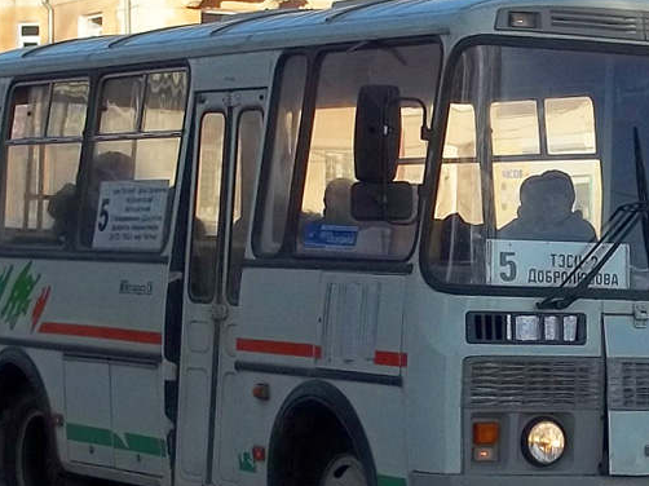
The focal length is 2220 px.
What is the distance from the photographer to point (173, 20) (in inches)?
2102

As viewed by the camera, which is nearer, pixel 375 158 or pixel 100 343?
pixel 375 158

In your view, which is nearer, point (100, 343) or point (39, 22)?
point (100, 343)

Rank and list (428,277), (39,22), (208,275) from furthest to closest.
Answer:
(39,22), (208,275), (428,277)

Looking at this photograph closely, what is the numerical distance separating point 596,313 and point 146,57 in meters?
3.45

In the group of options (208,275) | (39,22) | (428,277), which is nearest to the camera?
(428,277)

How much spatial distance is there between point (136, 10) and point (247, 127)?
141 ft

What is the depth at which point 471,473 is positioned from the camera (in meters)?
9.02

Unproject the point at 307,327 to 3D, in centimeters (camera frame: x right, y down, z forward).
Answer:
(-8, 38, 1003)

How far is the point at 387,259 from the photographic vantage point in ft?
31.1

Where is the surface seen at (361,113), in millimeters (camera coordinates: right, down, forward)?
(153, -538, 9204)

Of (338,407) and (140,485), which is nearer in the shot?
(338,407)

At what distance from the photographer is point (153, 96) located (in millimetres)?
11600

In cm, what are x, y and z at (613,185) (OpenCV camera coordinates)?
(122, -24, 935)

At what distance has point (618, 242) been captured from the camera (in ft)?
30.5

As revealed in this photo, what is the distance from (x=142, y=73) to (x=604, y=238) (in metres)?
3.36

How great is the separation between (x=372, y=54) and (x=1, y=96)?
398cm

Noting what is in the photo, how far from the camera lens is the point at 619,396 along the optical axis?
9194mm

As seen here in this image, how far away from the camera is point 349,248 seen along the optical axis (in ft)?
32.1

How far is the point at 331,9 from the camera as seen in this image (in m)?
10.6

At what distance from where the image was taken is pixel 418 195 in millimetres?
9288

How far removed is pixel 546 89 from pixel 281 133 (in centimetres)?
160

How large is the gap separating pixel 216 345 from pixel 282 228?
0.78m
